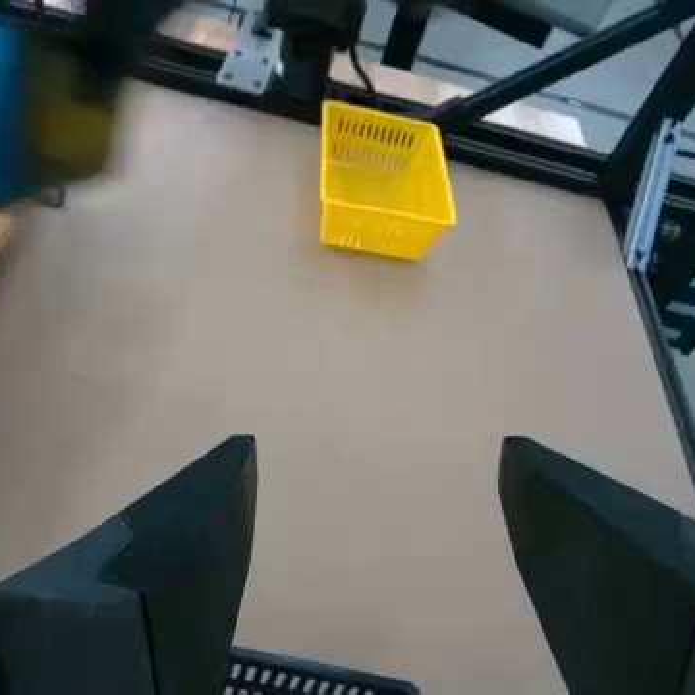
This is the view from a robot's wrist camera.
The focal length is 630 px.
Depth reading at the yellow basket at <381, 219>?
around 534 millimeters
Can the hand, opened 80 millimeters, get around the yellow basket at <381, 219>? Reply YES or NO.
NO
